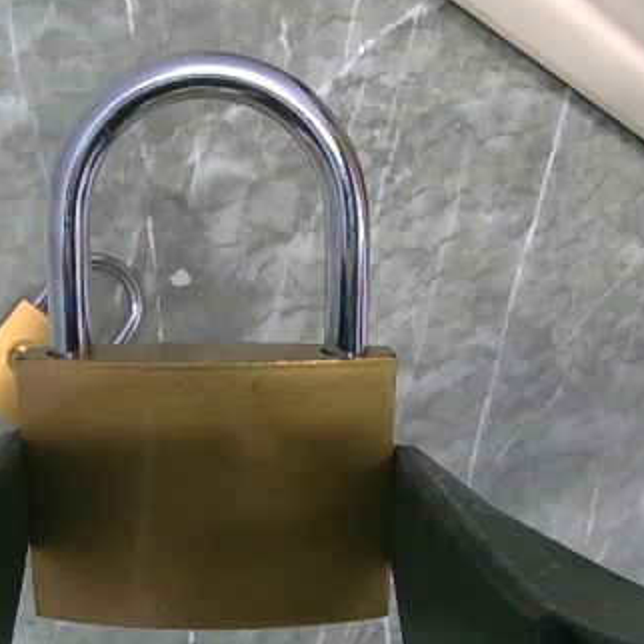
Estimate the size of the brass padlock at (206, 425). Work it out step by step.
True size ≈ 9.9 cm
Endpoints: (206, 55), (206, 627)
Size in pixels = 627 − 55 = 572 px
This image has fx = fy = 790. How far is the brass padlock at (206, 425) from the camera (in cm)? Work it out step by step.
Distance = focal length × true size ÷ size in pixels = 790 × 9.9 ÷ 572 = 13.7 cm
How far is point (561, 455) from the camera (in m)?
0.336
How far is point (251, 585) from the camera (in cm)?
13.9
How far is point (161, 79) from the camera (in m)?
0.127
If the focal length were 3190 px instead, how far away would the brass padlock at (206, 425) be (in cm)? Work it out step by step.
Distance = focal length × true size ÷ size in pixels = 3190 × 9.9 ÷ 572 = 55.2 cm
